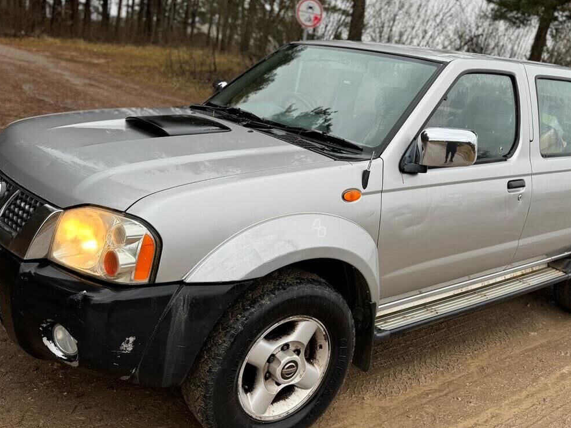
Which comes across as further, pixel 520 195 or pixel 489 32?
pixel 489 32

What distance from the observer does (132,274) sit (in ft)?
7.73

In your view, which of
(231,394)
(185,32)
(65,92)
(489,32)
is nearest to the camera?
(231,394)

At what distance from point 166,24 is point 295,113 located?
32.2 meters

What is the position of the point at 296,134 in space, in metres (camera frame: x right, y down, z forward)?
(0.06, -0.43, 3.33)

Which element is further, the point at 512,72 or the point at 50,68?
the point at 50,68

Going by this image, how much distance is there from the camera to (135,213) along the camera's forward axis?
234 cm

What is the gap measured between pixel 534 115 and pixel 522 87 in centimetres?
20

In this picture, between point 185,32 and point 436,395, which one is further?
point 185,32

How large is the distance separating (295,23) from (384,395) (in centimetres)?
1443

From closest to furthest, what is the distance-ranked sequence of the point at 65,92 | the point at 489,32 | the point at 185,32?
1. the point at 65,92
2. the point at 489,32
3. the point at 185,32

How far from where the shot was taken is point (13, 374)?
3.26m

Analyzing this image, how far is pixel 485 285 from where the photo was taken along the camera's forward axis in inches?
152

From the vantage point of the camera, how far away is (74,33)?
31.0 meters

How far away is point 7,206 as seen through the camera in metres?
2.75

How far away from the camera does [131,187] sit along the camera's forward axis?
96.5 inches

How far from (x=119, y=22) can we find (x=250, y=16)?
65.9 feet

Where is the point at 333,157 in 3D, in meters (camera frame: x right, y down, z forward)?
(0.23, -0.27, 2.95)

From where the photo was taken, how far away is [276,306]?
262 cm

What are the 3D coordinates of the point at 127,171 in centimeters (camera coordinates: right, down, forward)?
(-65, -17, 256)

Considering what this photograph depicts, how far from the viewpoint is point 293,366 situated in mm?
2854

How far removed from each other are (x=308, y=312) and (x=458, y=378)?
58.0 inches

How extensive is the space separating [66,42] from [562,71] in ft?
86.5
